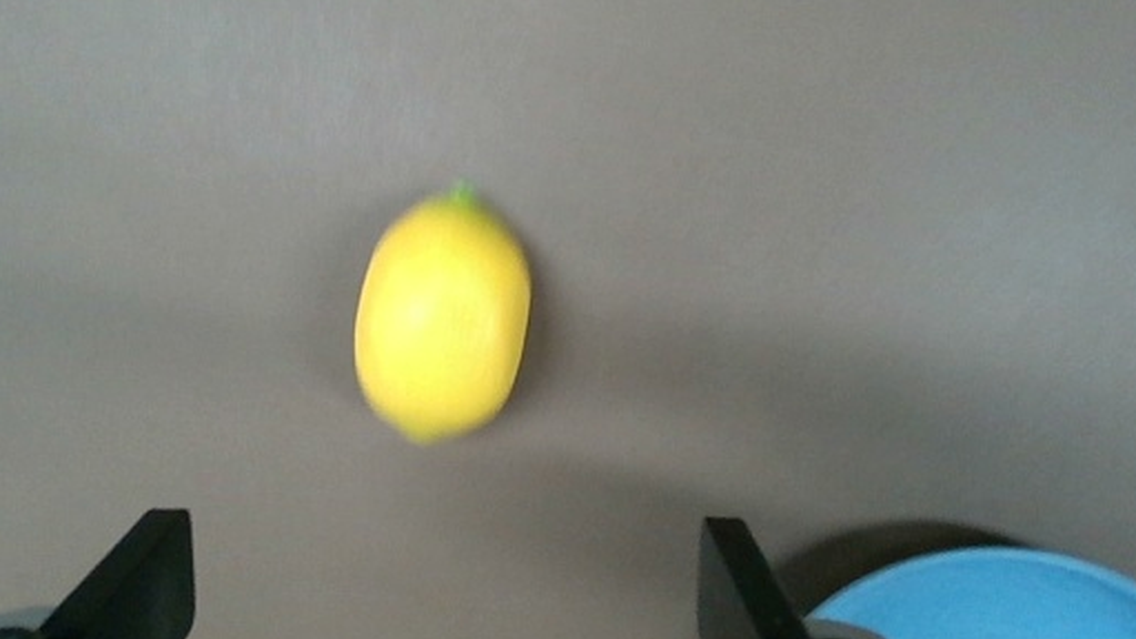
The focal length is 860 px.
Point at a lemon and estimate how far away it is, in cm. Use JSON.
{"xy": [442, 311], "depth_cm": 29.1}
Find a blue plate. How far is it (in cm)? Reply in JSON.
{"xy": [966, 613], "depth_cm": 33.6}
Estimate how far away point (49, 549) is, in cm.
36.7
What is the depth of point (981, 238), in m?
0.337
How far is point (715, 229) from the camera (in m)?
0.344
